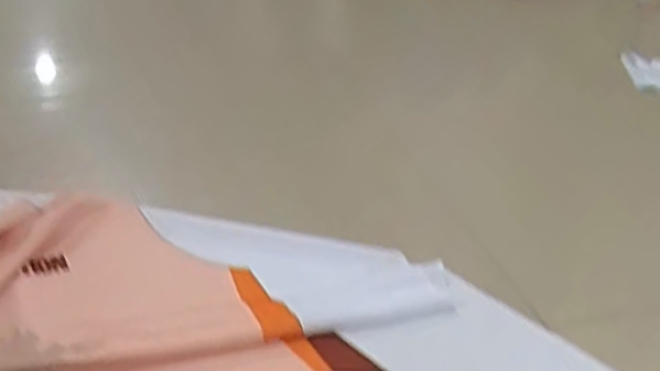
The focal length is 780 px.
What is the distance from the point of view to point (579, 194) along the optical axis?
6.769 feet

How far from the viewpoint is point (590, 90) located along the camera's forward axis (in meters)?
1.90

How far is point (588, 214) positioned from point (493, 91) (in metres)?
0.42

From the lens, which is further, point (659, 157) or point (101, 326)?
point (659, 157)

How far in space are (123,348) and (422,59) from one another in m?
1.70

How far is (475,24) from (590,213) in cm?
56.5

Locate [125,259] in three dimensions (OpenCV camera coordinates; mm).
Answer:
(-173, 62, 652)

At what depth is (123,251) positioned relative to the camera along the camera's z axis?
66.1 cm

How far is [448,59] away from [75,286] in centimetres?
168.2

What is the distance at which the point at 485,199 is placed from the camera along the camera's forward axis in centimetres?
227.6

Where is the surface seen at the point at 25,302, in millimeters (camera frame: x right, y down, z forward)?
(-231, 89, 586)

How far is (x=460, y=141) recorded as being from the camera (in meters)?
2.25

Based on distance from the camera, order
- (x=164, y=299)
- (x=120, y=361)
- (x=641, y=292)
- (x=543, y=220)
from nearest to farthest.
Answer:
(x=120, y=361) → (x=164, y=299) → (x=641, y=292) → (x=543, y=220)

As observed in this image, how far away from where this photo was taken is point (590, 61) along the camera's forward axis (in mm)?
1823

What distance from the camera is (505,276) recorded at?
7.356 ft

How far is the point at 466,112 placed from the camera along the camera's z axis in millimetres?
2163

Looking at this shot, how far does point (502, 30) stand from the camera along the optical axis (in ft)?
6.42

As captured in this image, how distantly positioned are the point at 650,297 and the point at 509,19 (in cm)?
73.6

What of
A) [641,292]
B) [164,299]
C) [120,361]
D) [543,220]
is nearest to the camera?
[120,361]

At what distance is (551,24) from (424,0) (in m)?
0.34

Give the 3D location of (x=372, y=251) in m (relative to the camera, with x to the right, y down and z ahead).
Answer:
(0.037, 0.057, 0.668)

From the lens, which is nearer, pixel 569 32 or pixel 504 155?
pixel 569 32
